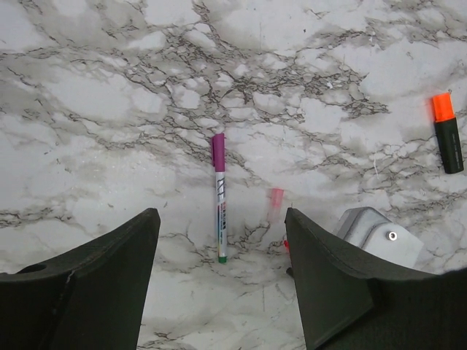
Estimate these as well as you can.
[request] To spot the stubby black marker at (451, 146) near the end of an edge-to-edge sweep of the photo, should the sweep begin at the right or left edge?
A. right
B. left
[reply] B
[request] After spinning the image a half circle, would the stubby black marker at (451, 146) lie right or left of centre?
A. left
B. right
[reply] A
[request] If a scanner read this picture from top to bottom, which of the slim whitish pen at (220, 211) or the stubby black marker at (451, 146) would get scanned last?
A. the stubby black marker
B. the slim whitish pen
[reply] B
